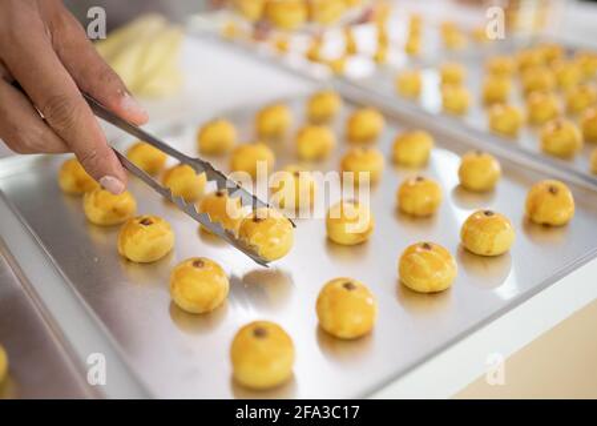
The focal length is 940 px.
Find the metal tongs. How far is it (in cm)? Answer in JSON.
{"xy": [197, 168], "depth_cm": 52.7}
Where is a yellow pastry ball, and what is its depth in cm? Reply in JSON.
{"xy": [262, 356], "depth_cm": 45.0}
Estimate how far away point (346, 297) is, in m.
0.485
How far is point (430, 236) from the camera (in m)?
0.584
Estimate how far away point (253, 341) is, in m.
0.459
